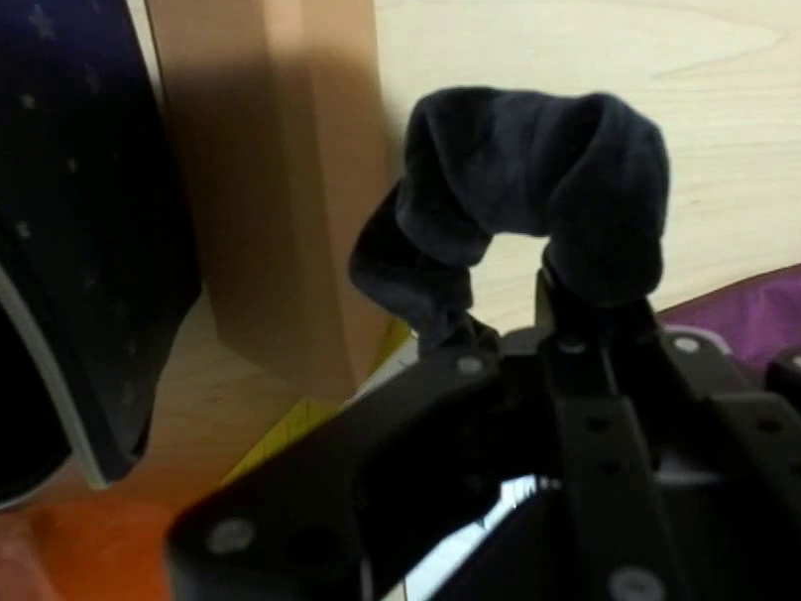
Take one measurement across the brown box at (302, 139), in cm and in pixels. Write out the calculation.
Actual span ≈ 7.5 cm
Edge pixels: (176, 155), (390, 129)
Span in the image = sqrt((390 - 176)^2 + (155 - 129)^2) = 216 px
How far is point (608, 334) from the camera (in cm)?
14.2
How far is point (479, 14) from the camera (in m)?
0.26
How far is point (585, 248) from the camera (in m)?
0.13
